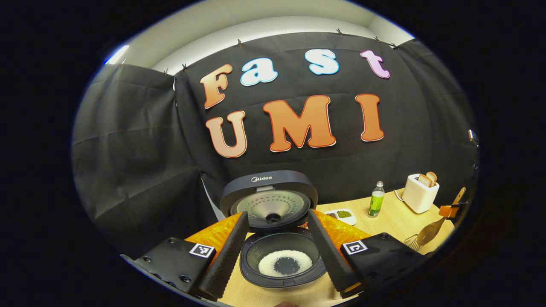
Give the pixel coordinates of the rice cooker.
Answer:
(279,273)

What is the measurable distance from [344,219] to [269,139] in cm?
63.4

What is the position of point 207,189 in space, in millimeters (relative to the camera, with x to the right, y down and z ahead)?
(-588, 353, 1074)

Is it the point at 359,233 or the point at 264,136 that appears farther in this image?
the point at 264,136

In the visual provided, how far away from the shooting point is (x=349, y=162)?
2.210 ft

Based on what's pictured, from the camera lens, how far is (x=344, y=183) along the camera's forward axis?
0.701 meters

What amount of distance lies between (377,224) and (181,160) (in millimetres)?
1302

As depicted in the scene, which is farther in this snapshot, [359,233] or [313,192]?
[313,192]

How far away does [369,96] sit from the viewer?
561mm

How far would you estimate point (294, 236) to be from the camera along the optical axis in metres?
0.348

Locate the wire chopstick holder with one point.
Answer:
(410,242)

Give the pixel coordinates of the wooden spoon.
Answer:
(428,229)

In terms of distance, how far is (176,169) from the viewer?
79.8 centimetres

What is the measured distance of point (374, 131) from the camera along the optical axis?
59.0 centimetres

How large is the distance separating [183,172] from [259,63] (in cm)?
103.0

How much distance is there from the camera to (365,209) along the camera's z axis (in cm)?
55.4

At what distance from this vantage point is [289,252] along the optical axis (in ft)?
1.118

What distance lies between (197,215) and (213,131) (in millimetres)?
780

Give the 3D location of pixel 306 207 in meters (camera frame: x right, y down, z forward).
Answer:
(0.087, 0.159, 0.326)

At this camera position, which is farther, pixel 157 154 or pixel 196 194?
pixel 196 194
